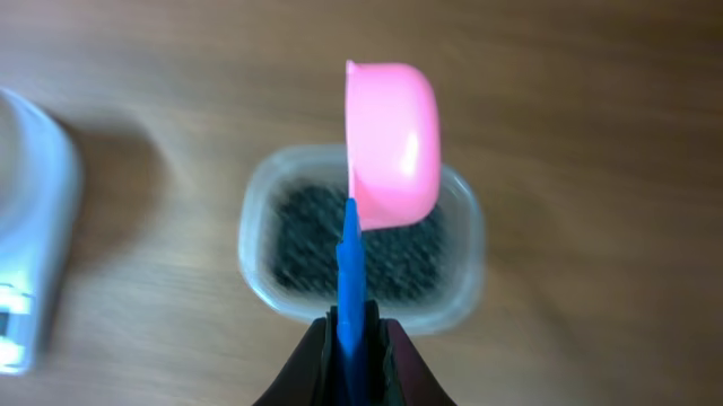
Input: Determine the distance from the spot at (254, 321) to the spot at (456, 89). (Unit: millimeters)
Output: 284 mm.
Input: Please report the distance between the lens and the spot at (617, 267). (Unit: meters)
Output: 0.325 m.
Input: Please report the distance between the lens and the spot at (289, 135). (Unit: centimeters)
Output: 34.1 cm.
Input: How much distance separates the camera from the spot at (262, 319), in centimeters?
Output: 30.6 cm.
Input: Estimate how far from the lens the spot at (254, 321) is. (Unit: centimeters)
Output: 30.6 cm.
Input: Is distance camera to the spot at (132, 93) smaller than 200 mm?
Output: No.
